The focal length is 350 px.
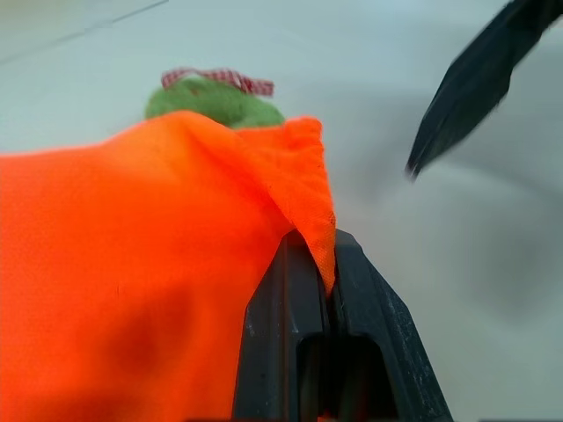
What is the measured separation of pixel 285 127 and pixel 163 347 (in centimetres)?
7.2

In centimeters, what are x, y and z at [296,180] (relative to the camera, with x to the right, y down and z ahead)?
(0.4, -0.8, 9.2)

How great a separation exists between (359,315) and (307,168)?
4.6 cm

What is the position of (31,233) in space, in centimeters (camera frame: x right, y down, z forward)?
(-7.2, 0.6, 9.9)

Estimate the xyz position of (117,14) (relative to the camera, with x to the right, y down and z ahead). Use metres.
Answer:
(-0.137, -0.165, 0.285)

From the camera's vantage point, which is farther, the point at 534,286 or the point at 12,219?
the point at 534,286

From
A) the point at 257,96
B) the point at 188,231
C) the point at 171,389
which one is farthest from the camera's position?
the point at 257,96

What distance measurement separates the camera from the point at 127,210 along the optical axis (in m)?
0.107

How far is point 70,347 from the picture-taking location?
8.4 centimetres

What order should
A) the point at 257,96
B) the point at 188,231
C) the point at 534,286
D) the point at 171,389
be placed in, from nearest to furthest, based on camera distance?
the point at 171,389 → the point at 188,231 → the point at 534,286 → the point at 257,96

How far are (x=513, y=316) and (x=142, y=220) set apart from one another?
0.434 feet

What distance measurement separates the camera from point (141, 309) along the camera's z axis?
0.091 meters

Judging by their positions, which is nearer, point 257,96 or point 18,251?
point 18,251

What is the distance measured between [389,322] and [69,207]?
0.096 m

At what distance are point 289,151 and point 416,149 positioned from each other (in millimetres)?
47

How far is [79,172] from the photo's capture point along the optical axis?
111mm

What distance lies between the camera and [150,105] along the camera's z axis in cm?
17.3

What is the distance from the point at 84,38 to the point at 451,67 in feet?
0.848

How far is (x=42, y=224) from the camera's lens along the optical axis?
0.101 meters

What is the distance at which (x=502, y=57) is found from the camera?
0.119m

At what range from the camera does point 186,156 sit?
0.119 metres

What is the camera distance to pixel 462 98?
0.115 meters

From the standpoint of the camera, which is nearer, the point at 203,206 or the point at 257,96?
the point at 203,206
